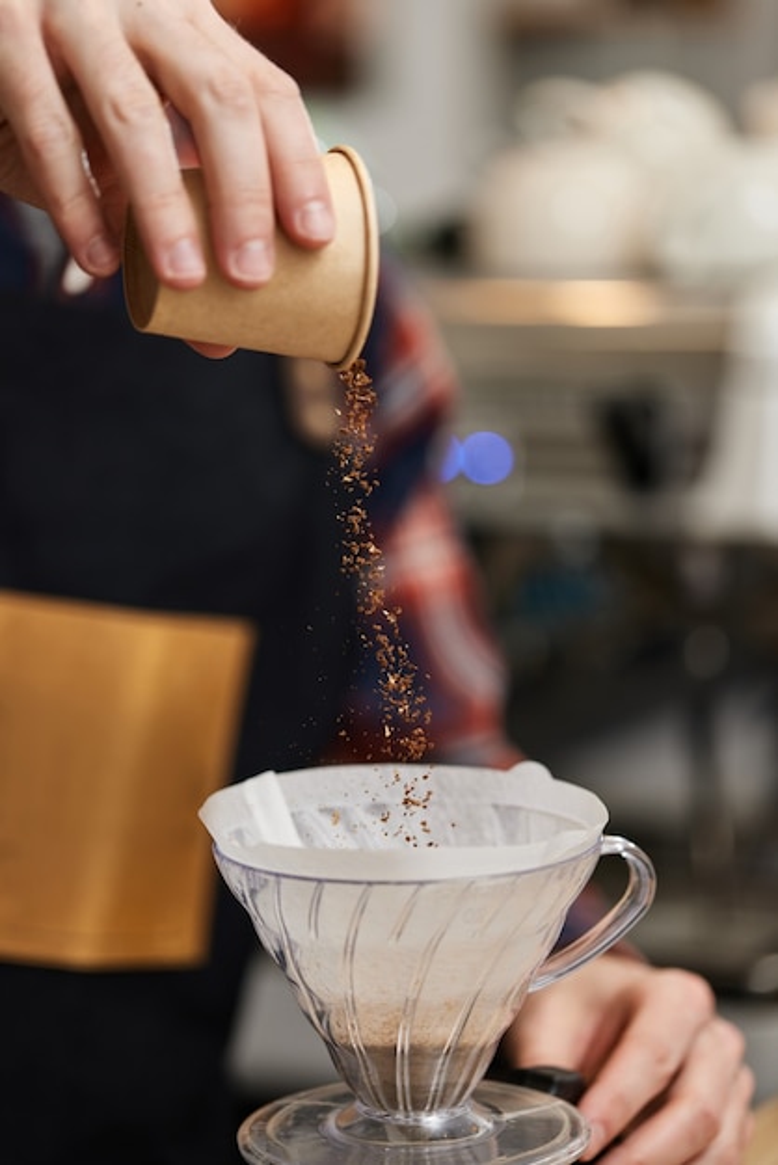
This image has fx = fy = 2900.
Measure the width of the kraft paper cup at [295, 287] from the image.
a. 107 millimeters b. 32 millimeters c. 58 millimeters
c.
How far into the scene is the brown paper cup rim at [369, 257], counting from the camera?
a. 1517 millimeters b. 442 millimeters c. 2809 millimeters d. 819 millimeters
d.
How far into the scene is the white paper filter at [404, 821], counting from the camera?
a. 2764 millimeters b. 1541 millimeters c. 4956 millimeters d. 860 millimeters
d.
